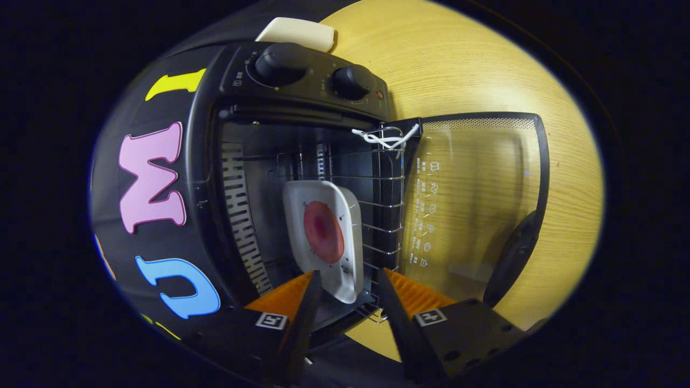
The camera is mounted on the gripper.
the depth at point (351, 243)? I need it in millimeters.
Approximately 153 millimeters.
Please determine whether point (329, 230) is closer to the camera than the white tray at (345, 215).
no
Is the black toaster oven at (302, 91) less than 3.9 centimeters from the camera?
no
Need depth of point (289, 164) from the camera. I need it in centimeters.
Estimated at 27.5 centimeters.
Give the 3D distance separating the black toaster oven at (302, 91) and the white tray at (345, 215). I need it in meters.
About 0.118 meters.
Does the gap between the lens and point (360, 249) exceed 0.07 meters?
yes
